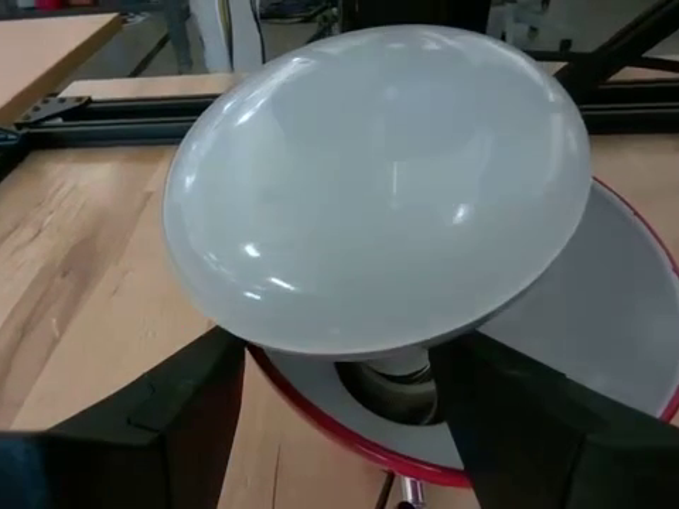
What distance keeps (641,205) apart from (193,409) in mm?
390

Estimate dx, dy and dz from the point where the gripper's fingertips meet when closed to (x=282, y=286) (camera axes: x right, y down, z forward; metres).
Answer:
(-0.010, -0.014, -0.028)

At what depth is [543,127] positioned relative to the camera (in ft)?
0.296

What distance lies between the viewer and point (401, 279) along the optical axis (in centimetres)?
8.0

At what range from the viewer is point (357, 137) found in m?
0.098

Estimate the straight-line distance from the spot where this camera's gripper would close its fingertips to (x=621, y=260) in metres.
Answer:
0.084

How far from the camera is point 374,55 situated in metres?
0.111

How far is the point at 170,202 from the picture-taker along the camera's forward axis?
10.1 cm

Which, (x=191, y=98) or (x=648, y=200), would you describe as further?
(x=191, y=98)

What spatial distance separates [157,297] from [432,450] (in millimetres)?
234

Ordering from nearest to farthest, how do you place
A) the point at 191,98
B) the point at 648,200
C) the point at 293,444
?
the point at 293,444 < the point at 648,200 < the point at 191,98

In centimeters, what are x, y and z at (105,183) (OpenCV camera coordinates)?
(-21.4, -6.5, 40.0)

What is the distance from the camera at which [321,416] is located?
0.368 feet

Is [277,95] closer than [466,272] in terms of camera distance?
No

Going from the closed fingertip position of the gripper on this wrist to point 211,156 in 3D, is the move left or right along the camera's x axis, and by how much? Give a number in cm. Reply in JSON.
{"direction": "left", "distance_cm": 3.0}

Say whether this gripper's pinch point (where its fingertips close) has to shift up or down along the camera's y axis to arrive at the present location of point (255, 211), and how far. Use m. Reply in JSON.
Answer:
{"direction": "up", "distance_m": 0.029}

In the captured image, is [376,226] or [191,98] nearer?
[376,226]

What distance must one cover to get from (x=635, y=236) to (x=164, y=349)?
235 mm

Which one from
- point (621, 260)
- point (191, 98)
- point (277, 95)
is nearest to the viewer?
point (277, 95)

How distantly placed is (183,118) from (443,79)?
1.331 ft

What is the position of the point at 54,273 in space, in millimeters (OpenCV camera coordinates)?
(-207, 14, 314)

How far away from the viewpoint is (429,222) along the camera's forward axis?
0.084 metres

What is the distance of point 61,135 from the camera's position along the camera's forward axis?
444mm

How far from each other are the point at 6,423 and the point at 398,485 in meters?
0.207

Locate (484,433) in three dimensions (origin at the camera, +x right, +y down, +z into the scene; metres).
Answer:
(0.025, 0.032, 0.083)

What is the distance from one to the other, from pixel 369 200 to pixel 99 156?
434 mm

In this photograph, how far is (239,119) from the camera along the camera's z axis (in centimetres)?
10.8
